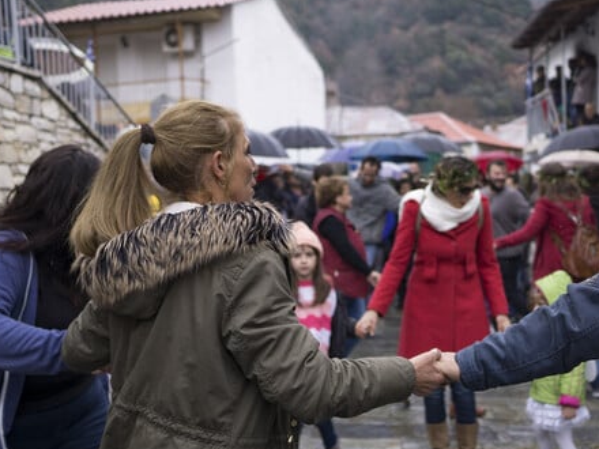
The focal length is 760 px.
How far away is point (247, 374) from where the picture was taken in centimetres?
178

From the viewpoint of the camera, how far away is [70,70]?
11597mm

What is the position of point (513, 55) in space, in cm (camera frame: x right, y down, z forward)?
(1673, -1322, 5939)

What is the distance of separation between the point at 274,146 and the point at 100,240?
380 inches

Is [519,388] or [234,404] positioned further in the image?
[519,388]

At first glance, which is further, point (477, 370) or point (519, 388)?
point (519, 388)

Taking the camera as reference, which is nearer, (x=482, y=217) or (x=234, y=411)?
(x=234, y=411)

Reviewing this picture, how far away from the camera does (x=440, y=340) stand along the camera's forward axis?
4453 mm

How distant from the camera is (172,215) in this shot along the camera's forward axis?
1.89 m

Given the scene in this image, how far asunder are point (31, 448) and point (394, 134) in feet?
117

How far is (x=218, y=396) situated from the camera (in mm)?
1790

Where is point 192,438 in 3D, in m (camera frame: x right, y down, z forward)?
(-0.25, 0.50, 1.78)

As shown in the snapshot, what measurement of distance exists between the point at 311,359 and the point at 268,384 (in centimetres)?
11

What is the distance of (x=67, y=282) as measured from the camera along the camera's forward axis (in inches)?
105

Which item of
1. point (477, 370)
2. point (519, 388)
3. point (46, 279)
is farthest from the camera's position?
point (519, 388)

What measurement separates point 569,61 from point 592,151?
767 cm

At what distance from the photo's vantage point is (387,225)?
8528 millimetres

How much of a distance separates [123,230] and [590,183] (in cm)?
581

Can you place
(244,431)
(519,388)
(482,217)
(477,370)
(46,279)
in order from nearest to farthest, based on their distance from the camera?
1. (244,431)
2. (477,370)
3. (46,279)
4. (482,217)
5. (519,388)

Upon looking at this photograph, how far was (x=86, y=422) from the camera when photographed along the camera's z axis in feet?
8.85

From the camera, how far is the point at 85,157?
273 centimetres

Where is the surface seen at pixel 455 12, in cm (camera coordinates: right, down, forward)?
(1313, -1783, 6436)

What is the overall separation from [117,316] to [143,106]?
24778 mm
